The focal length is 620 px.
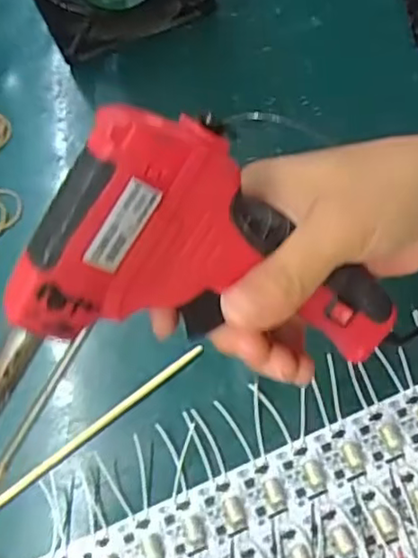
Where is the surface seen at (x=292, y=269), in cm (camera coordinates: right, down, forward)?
(3.1, -0.3, 22.6)

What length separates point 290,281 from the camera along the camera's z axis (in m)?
0.226

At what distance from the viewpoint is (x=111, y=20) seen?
450mm

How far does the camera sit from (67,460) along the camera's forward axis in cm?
34.5

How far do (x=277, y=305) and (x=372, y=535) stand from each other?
15.5 centimetres

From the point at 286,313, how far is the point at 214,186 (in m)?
0.053

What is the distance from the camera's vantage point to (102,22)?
1.476 feet

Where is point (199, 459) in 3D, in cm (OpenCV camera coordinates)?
(-0.5, 9.7, 33.8)

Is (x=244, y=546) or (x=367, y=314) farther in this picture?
(x=244, y=546)

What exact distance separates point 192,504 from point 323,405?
0.086 m

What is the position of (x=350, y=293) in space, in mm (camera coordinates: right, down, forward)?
(60, 6, 258)

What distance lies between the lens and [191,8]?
0.463 metres

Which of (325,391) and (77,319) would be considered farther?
(325,391)

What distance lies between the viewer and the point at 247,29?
466 millimetres

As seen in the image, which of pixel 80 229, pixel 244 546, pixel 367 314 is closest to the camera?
pixel 80 229

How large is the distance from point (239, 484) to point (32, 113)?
0.302 meters

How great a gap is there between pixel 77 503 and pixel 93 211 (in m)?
0.193

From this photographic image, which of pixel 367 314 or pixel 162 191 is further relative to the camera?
pixel 367 314

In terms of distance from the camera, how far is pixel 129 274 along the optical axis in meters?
0.224

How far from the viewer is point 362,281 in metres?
0.263

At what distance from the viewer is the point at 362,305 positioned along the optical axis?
0.263 meters

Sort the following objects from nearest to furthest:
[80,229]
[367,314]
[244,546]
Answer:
[80,229] → [367,314] → [244,546]

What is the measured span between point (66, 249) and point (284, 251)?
76 mm
